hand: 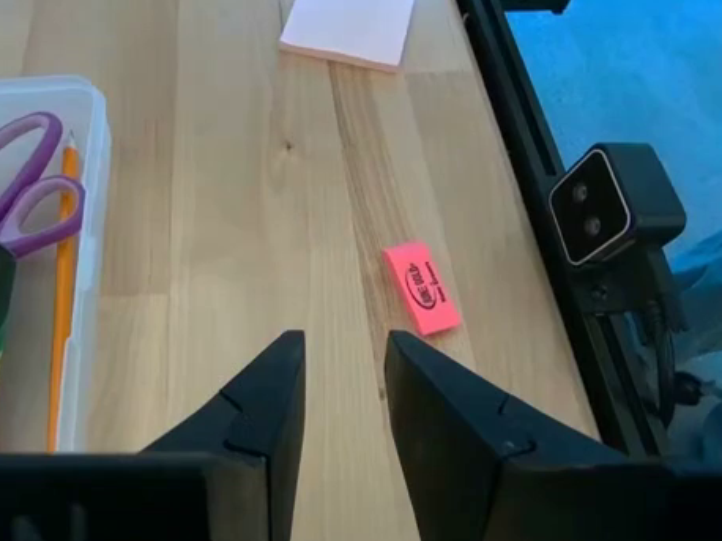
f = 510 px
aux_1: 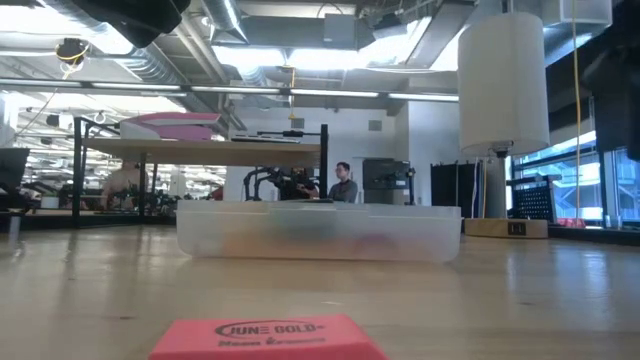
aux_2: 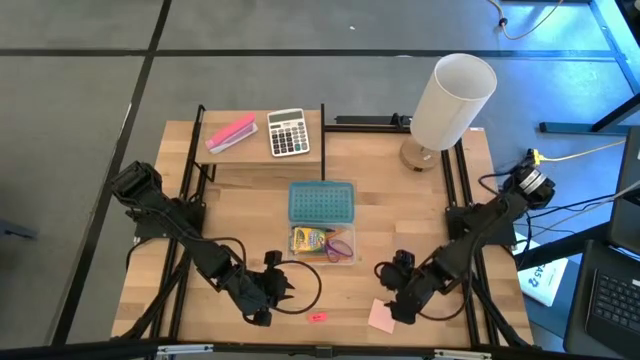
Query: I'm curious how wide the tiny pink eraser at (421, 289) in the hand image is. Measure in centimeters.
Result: 2.0 centimeters
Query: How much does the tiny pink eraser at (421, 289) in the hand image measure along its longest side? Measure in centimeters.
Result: 4.8 centimeters
